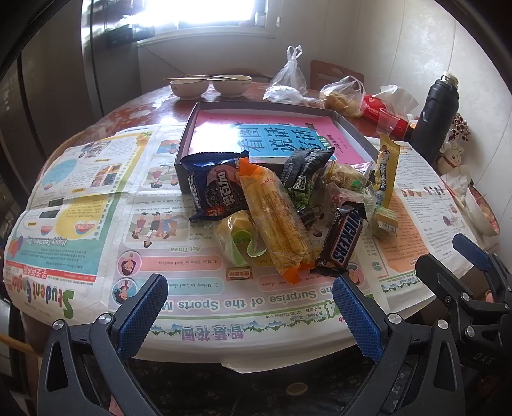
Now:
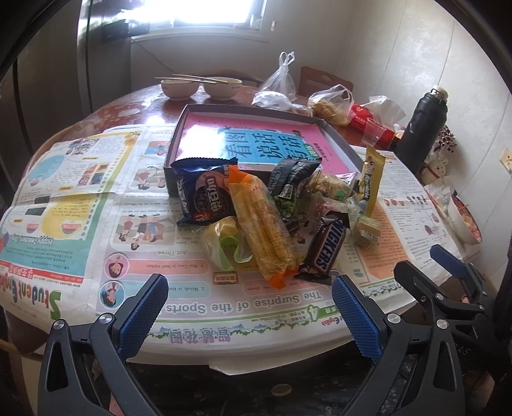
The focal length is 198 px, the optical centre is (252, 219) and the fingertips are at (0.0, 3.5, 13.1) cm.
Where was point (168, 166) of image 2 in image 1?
[179, 163]
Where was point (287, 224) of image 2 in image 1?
[302, 216]
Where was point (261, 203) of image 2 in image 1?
[273, 195]
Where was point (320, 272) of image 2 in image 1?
[337, 266]
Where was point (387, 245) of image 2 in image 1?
[406, 237]
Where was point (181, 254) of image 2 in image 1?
[195, 250]
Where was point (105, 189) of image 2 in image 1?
[118, 189]
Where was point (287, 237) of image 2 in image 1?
[302, 230]
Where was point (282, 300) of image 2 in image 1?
[298, 295]
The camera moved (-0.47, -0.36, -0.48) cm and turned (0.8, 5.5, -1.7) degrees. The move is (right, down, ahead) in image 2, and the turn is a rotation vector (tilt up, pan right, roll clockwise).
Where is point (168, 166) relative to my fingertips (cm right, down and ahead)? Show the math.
Match in image 1: (179, 163)
Lens distortion: small
With the camera's turn undone = (179, 163) rotated by (-0.8, -5.5, 1.7) degrees = (159, 161)
Shift in x = 159 - 168 = -9 px, too small to triangulate
Depth ≈ 21.1 cm
Right of the camera ≈ -9.8 cm
Down from the camera ≈ -6.1 cm
Offset = (right, down, depth) - fingertips = (-9.8, -6.1, 21.1) - (0.0, 3.5, 13.1) = (-9.8, -9.6, 8.0) cm
Between the fingers? no
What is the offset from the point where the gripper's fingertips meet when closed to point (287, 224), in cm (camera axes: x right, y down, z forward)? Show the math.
Match in image 1: (302, 216)
Lens distortion: small
With the camera's turn undone = (302, 216) rotated by (-0.8, -5.5, 1.7) degrees = (282, 220)
Shift in x = 282 - 287 = -5 px, too small to triangulate
Depth ≈ 20.5 cm
Right of the camera = (x - centre x) * depth / focal length = (287 - 252) * 20.5 / 198 = 3.6 cm
Down from the camera = (y - centre y) * depth / focal length = (224 - 219) * 20.5 / 198 = 0.5 cm
Offset = (right, down, depth) - fingertips = (3.6, 0.5, 20.5) - (0.0, 3.5, 13.1) = (3.6, -3.0, 7.4) cm
Between the fingers? no
